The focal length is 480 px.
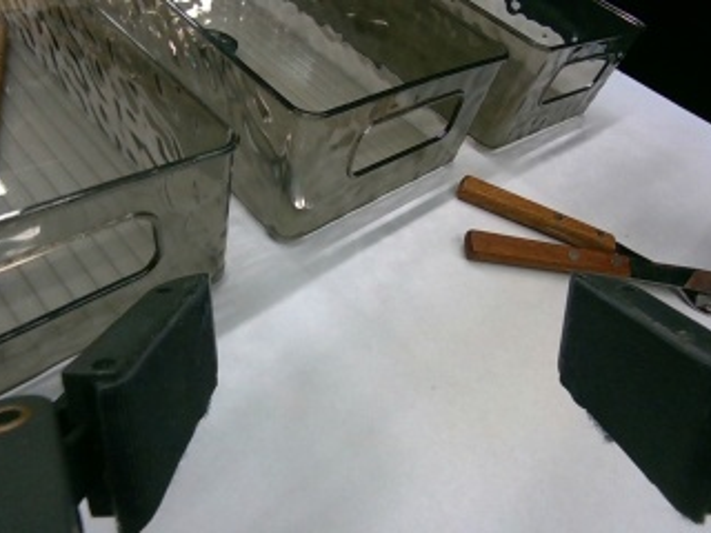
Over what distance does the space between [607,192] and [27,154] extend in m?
0.36

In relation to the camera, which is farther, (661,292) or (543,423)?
(661,292)

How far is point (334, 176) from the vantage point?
0.736 feet

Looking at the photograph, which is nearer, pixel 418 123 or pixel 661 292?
pixel 661 292

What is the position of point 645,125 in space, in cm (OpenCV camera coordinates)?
(26.3, -12.8, 43.6)

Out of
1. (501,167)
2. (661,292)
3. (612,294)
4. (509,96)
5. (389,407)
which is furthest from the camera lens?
(501,167)

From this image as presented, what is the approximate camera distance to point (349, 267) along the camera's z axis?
0.24 meters

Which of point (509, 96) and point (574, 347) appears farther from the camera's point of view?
point (509, 96)

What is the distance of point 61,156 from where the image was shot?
240 millimetres

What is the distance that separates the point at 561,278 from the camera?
0.28 meters

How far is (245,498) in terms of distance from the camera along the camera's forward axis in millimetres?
163

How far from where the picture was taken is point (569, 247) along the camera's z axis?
27.3 centimetres

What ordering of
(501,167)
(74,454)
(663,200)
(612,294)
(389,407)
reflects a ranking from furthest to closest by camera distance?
(663,200) > (501,167) > (389,407) > (612,294) > (74,454)

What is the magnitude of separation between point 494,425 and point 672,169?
31.2 centimetres

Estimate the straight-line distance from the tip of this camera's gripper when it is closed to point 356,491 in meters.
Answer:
0.10

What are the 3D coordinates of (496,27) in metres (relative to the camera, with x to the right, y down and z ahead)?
(0.086, -0.146, 0.294)

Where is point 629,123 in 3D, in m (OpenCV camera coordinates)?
(0.245, -0.128, 0.430)

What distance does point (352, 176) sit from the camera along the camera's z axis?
0.774ft

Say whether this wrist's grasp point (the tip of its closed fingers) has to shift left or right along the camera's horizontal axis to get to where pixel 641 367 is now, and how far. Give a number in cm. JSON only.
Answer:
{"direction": "right", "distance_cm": 3.8}

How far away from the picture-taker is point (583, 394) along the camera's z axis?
0.09 metres

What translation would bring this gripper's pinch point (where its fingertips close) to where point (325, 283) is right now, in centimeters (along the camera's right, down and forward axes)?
(-2.3, 0.1, 11.9)

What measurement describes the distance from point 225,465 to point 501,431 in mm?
113

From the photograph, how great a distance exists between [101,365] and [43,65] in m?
0.29

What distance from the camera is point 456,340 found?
0.749 feet

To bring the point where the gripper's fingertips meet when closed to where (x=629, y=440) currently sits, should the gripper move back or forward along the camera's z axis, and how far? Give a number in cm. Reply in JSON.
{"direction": "back", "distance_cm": 3.0}

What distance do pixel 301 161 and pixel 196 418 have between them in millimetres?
133

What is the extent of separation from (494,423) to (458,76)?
0.549 feet
